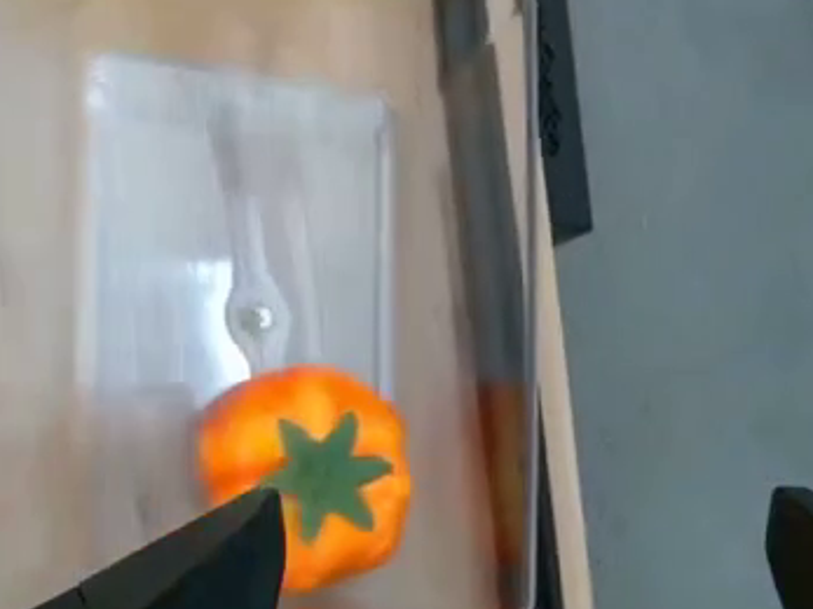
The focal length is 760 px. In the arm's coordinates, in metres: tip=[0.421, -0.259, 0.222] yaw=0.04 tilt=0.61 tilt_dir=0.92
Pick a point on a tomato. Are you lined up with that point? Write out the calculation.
Tomato: pixel (310, 471)
Where the gripper would land if lowered vertically: (265, 491)
Error right in the image ≈ 0.003 m
Error up in the image ≈ 0.008 m
Image right, in the arm's axes = (cos(yaw), sin(yaw)) = (cos(0.04), sin(0.04)) = (0.999, 0.040)
Image up, in the arm's axes = (-sin(yaw), cos(yaw)) = (-0.040, 0.999)
Move = error right · image right + error up · image up = 0.003 · (0.999, 0.040) + 0.008 · (-0.040, 0.999) = (0.003, 0.008) m
New position = tip + move = (0.421, -0.259) + (0.003, 0.008) = (0.424, -0.251) m
Distance to move = √(0.003² + 0.008²) = 0.009 m
Lined up (within 0.02 m)? 0.009 < 0.02, so yes
